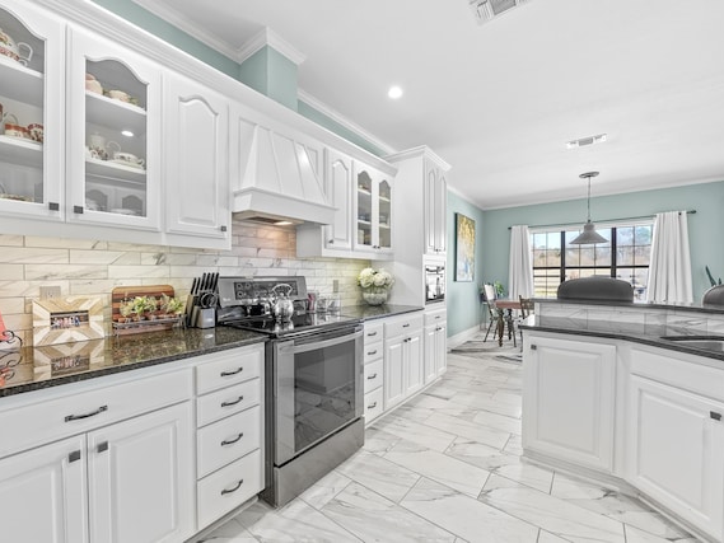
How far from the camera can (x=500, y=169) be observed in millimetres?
5158

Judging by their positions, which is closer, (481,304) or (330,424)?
(330,424)

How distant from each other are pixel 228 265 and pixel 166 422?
1215 millimetres

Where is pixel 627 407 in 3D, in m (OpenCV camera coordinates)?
(1.53, 0.79, 1.97)

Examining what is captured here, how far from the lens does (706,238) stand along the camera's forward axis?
561 cm

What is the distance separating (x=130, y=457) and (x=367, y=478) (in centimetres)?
141

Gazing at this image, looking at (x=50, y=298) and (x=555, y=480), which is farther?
(x=555, y=480)

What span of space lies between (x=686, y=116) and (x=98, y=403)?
5286 mm

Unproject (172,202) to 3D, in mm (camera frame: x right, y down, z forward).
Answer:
(-1052, -379, 1748)

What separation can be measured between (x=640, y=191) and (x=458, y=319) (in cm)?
394

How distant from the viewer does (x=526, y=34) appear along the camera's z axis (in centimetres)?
229

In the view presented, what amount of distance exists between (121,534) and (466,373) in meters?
3.93

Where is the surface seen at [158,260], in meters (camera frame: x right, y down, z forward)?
(-1.27, -0.07, 1.96)

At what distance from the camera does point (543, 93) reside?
120 inches

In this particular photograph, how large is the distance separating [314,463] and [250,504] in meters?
0.41

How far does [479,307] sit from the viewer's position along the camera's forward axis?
7401 mm

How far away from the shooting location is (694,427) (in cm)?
165

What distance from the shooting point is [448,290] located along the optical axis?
5807 mm

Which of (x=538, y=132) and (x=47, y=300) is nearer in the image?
(x=47, y=300)

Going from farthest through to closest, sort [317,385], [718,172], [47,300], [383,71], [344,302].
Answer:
1. [718,172]
2. [344,302]
3. [383,71]
4. [317,385]
5. [47,300]

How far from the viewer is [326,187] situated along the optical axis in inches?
111

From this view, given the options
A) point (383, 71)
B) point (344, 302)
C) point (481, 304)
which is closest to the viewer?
point (383, 71)

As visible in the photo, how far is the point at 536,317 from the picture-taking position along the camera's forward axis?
2649 millimetres
